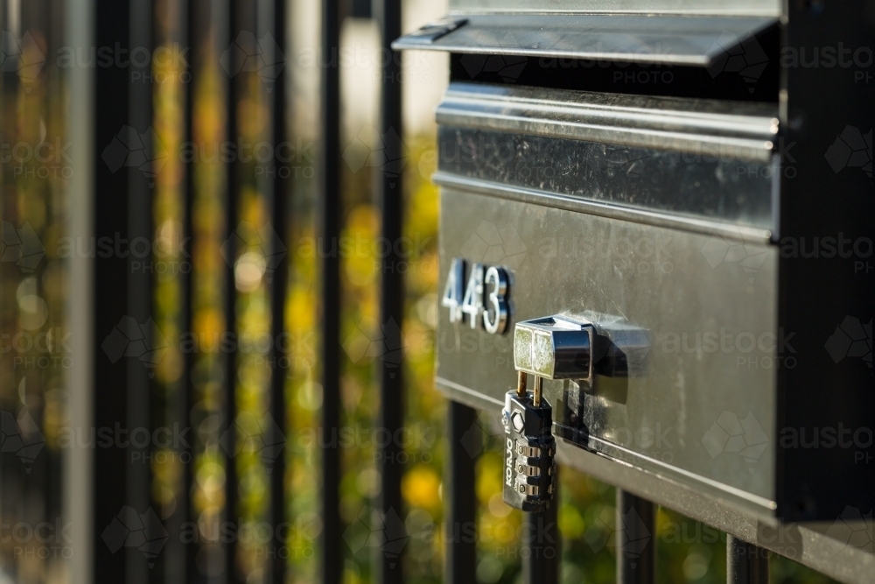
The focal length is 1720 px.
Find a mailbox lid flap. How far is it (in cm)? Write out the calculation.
Location: (591, 38)
Edge pixels: (392, 43), (775, 22)
Span in pixels = sqrt((775 - 392)^2 + (43 - 22)^2) = 384 px
Actual span: about 14.7 cm
Depth = focal length * actual span / span in pixels = 1720 * 14.7 / 384 = 65.8 cm
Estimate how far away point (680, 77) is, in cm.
63.4
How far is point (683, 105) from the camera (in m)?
0.62
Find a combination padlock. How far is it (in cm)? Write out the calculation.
Location: (534, 411)
Edge pixels: (518, 508), (558, 315)
Span in pixels = sqrt((558 - 518)^2 + (508 - 315)^2) = 197 px
Actual span: about 7.9 cm
Depth = focal length * actual span / span in pixels = 1720 * 7.9 / 197 = 69.0 cm
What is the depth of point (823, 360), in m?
0.61
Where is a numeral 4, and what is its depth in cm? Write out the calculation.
Location: (454, 289)
Edge pixels: (451, 321), (457, 257)
Span in pixels = sqrt((457 - 451)^2 + (321 - 257)^2) = 64 px
Actual span: about 2.9 cm
Depth = focal length * actual span / span in pixels = 1720 * 2.9 / 64 = 77.9 cm
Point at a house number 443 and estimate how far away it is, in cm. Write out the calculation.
Location: (477, 296)
Edge pixels: (450, 263), (506, 327)
Span in pixels = sqrt((506 - 450)^2 + (327 - 263)^2) = 85 px
Actual span: about 3.8 cm
Depth = focal length * actual span / span in pixels = 1720 * 3.8 / 85 = 76.9 cm
